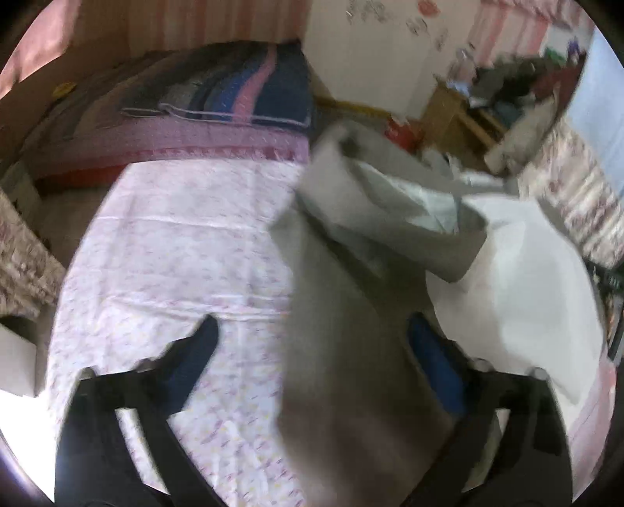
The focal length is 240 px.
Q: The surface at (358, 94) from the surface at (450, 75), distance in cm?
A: 100.5 cm
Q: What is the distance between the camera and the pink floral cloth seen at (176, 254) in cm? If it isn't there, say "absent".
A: 18.7 cm
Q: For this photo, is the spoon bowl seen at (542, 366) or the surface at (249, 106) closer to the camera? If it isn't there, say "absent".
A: absent
